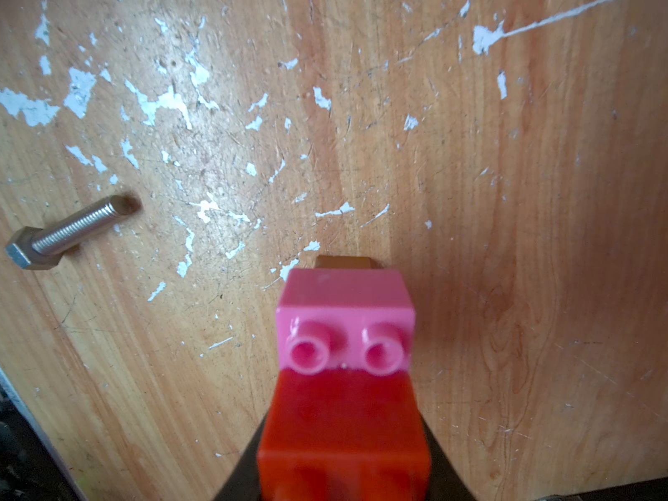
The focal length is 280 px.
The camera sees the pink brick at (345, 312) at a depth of 7cm.
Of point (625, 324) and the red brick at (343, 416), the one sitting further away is point (625, 324).
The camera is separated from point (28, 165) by 16cm.
